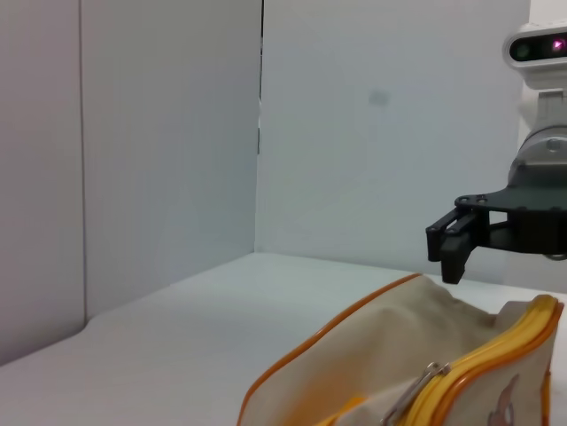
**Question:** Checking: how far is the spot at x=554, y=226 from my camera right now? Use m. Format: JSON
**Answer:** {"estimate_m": 0.270}

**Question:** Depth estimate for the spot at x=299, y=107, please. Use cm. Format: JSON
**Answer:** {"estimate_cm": 87.0}

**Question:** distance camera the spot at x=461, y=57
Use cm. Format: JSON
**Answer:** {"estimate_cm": 78.0}

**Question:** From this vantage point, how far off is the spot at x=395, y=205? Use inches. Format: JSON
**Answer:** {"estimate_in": 32.9}

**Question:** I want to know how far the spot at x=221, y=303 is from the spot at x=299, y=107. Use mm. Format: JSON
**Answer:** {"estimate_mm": 378}

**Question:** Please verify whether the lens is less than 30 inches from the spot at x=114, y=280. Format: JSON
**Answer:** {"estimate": true}

